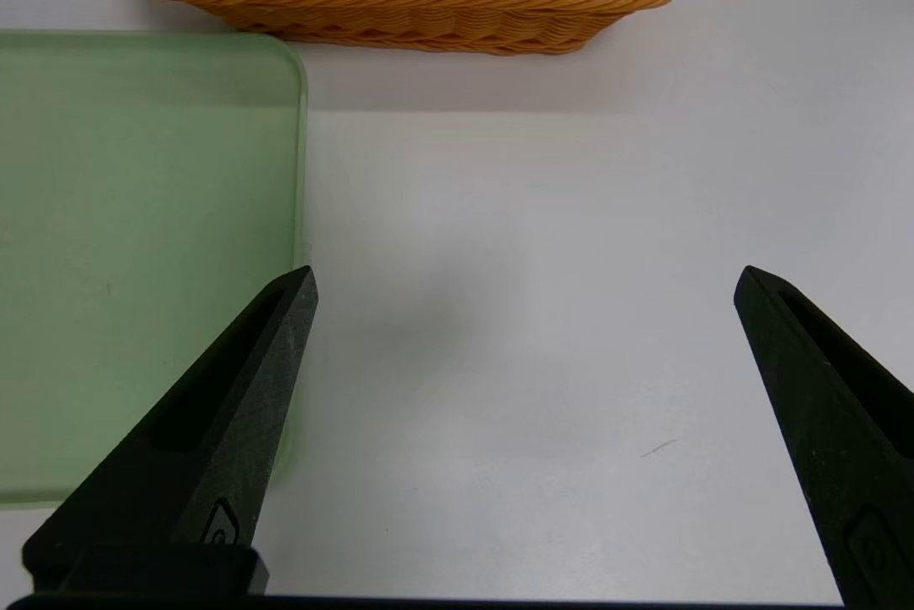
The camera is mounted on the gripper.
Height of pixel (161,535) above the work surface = 24.7 centimeters
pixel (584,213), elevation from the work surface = 0.0 centimeters
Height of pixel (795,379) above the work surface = 22.1 centimeters
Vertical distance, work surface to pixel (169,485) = 24.2 centimeters
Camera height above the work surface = 31.1 centimeters
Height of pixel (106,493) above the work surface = 24.3 centimeters
